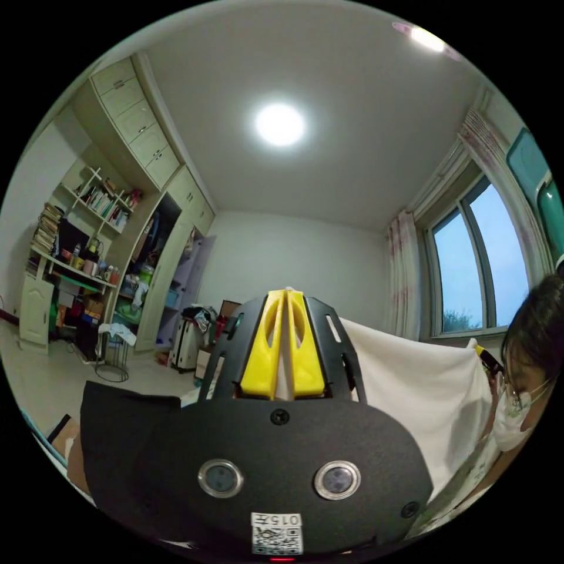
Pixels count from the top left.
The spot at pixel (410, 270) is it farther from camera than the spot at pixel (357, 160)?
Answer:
yes
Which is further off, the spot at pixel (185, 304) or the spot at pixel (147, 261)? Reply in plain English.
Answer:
The spot at pixel (185, 304), I'd say.
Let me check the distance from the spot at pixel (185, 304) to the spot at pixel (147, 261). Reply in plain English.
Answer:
approx 4.6 feet
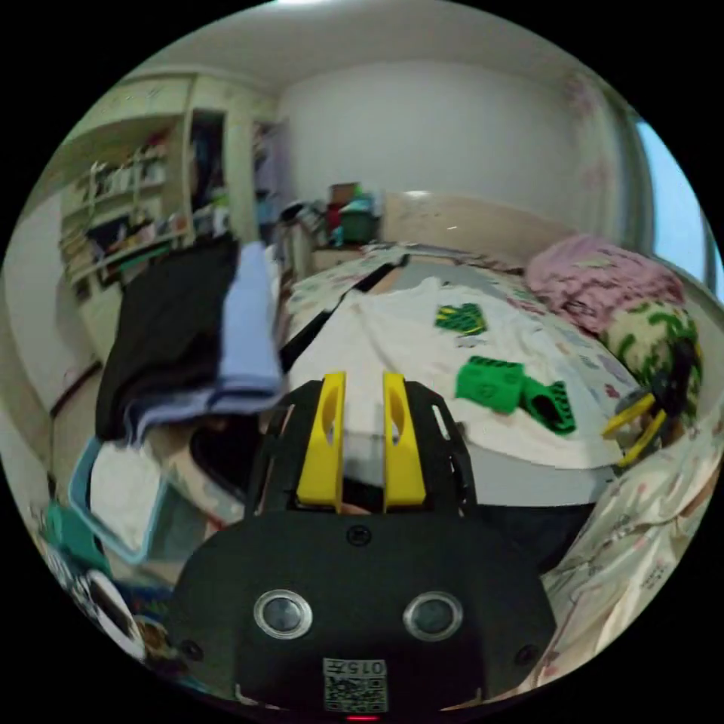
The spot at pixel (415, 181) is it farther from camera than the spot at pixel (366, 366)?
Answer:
yes
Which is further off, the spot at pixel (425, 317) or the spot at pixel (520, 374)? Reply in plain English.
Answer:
The spot at pixel (425, 317), I'd say.
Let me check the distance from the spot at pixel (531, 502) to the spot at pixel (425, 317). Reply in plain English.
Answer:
approx 2.0 feet
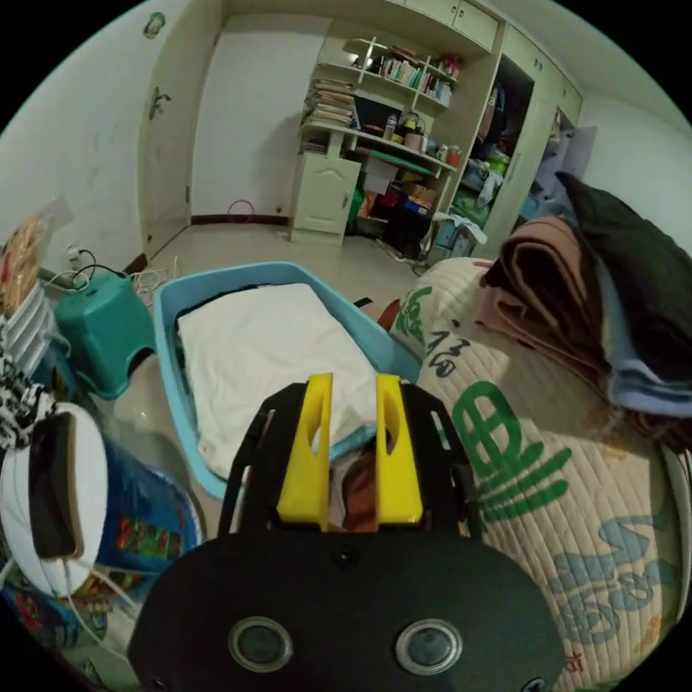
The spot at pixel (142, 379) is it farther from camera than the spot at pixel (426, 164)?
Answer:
no
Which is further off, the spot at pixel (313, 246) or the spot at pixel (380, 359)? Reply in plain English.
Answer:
The spot at pixel (313, 246), I'd say.
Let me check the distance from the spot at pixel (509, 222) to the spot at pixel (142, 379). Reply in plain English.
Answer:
approx 13.3 feet
